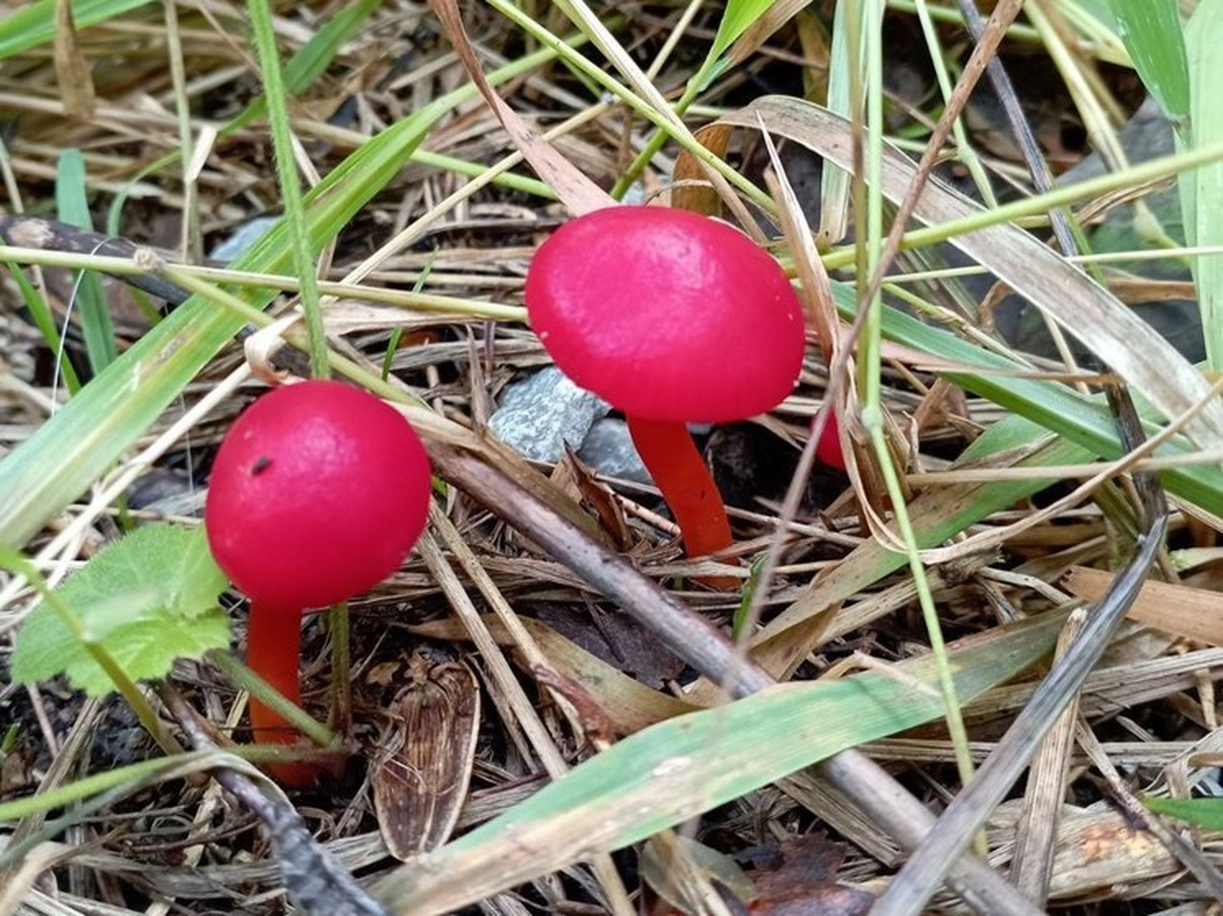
A ruler laid along the red mushroom seen at x=310, y=520 would read about 3.9 centimetres.
Side to side, the width of the dry brown leaf seen at x=428, y=756 is about 0.9 centimetres.
The red mushroom seen at x=310, y=520 has a depth from the camera of 17.3 centimetres.
The gray stone seen at x=546, y=415 is roughly 1.3 centimetres across.
The camera sees the green grass blade seen at x=86, y=279 at a depth of 25.7 centimetres.
Side to side, the width of the red mushroom seen at x=310, y=520 is about 2.1 centimetres.
From the lens, the gray stone seen at x=546, y=415 is about 24.8 centimetres away.
